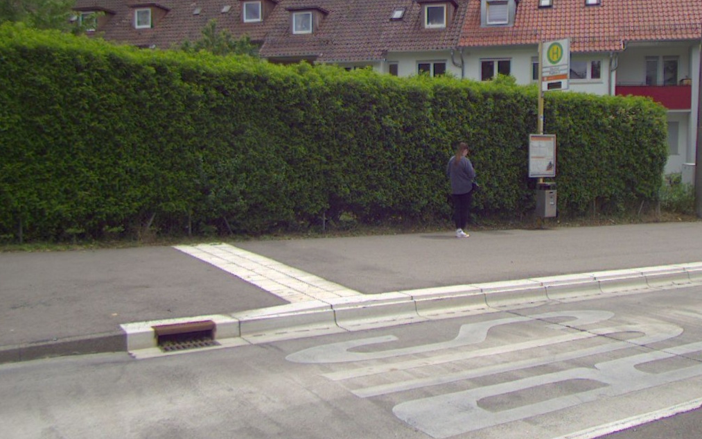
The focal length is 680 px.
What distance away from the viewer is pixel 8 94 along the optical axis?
9749mm

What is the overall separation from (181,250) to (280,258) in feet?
5.12

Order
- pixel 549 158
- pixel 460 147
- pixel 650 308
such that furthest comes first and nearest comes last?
pixel 549 158
pixel 460 147
pixel 650 308

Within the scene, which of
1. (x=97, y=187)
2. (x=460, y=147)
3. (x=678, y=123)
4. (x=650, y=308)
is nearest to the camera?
(x=650, y=308)

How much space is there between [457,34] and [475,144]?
57.1 feet

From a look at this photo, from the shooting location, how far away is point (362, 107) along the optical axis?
12576 millimetres

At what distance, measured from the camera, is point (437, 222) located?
45.5 feet

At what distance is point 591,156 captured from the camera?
1605 cm

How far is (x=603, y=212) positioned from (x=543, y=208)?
2.97 meters

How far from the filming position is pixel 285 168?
12004 mm

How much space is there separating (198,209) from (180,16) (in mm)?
28794

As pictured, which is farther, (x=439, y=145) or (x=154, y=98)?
(x=439, y=145)

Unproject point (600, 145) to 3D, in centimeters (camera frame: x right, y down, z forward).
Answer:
(603, -172, 1614)

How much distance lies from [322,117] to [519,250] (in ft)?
13.7

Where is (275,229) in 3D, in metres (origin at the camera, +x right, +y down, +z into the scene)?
(-1.32, 0.15, 12.06)

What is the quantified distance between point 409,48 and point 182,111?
2192 centimetres

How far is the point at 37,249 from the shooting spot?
377 inches

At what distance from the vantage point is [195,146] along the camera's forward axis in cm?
1117

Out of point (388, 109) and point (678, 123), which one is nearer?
point (388, 109)

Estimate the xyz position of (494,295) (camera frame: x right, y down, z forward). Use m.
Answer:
(1.69, 0.85, 7.98)

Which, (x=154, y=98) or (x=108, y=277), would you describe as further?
(x=154, y=98)

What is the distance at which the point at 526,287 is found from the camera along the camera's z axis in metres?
8.30

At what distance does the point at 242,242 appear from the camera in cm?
1063
